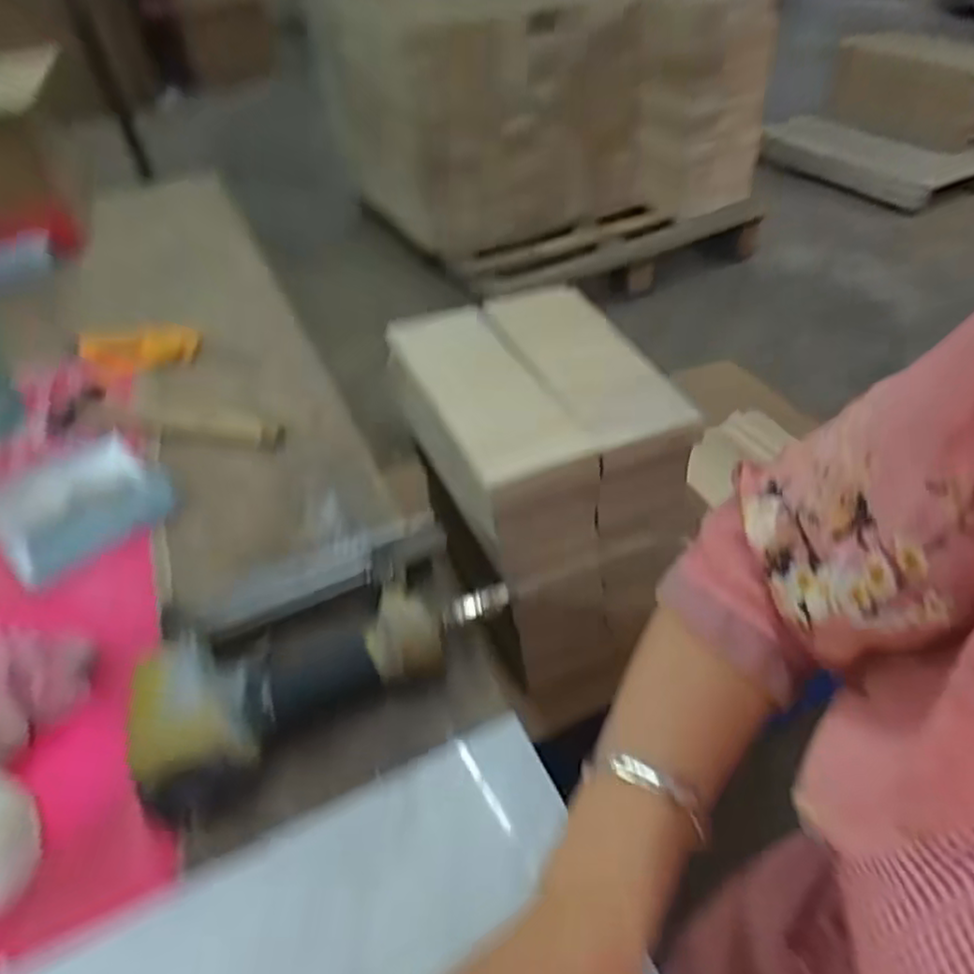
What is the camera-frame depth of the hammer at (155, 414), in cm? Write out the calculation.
Edge pixels: (63, 404), (286, 430)
Real size across the line of sight: about 23.0 cm
Size in pixels = sqrt((286 - 63)^2 + (430 - 404)^2) = 225 px
Focal length: about 670 px
Distance from the camera = focal length * real size / size in pixels = 670 * 23.0 / 225 = 68.5 cm
